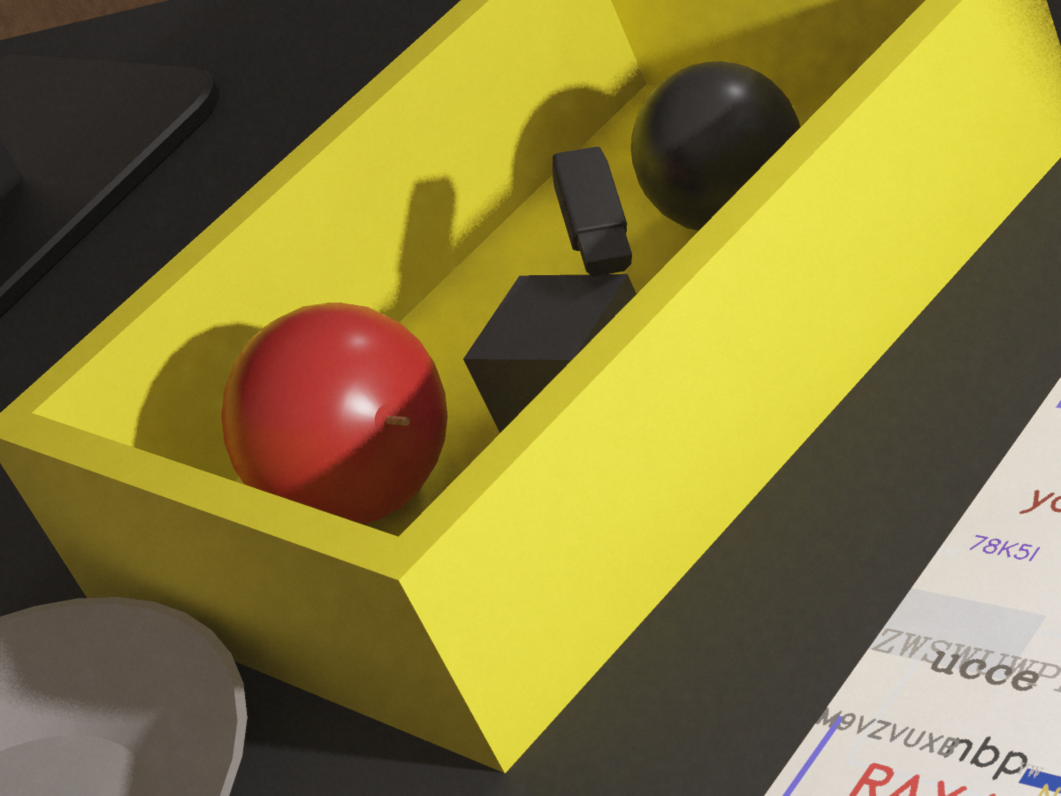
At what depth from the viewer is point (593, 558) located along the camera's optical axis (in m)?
0.757

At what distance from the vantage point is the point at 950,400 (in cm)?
80.1

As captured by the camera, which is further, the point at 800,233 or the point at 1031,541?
the point at 800,233

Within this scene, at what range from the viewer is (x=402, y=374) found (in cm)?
82.5

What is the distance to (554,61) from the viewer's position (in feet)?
3.187

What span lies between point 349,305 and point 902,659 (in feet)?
0.715

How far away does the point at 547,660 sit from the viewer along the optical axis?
752 mm

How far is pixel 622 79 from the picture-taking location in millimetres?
997

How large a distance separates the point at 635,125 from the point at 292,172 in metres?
0.115

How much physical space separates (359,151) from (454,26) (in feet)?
0.195

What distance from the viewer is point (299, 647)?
789 mm

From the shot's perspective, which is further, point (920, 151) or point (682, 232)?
point (682, 232)

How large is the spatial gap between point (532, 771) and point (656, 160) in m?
0.229

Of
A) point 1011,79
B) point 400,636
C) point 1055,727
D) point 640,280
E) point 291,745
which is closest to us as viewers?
point 1055,727

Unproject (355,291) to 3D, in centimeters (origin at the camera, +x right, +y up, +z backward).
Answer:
(-6.0, 3.6, -92.6)

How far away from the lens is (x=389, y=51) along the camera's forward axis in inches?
43.79

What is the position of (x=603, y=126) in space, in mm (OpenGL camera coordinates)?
(27, 100, -994)
